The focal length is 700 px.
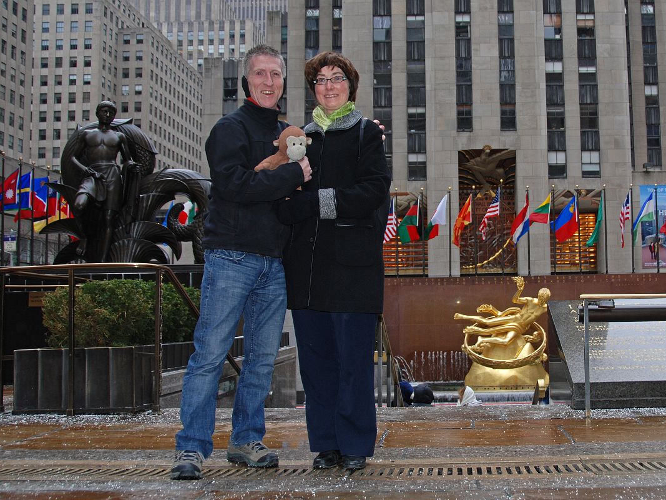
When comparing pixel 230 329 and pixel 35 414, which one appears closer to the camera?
pixel 230 329

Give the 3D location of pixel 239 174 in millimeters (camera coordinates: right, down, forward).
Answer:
(-499, -407, 3764)

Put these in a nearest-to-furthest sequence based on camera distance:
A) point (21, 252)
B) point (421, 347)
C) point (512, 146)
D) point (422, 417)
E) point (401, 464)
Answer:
point (401, 464)
point (422, 417)
point (421, 347)
point (512, 146)
point (21, 252)

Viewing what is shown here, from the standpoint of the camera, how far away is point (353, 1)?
4676cm

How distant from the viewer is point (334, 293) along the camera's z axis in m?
3.79

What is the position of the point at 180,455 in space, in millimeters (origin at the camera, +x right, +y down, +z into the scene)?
(-769, 1036, 3549)

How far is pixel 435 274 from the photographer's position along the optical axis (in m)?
43.0

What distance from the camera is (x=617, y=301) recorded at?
223 inches

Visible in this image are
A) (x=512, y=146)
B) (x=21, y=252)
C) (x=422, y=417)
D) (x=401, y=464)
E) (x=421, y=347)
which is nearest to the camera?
(x=401, y=464)

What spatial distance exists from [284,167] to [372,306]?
89cm

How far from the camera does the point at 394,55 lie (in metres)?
46.3

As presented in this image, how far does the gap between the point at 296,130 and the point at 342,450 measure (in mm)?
1702

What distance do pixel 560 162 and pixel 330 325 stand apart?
44202 mm

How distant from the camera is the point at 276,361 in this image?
9.89 metres

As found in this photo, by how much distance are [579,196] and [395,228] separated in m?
19.9

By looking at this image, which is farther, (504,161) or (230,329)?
(504,161)

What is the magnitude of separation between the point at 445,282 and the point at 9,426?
23261mm

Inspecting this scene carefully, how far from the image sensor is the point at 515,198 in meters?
43.8

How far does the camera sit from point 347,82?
4.05 metres

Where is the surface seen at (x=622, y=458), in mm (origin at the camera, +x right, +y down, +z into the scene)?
(1492, 1072, 3567)

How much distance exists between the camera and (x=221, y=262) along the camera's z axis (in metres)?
3.85

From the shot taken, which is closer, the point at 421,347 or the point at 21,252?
the point at 421,347

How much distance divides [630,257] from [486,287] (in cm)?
1998
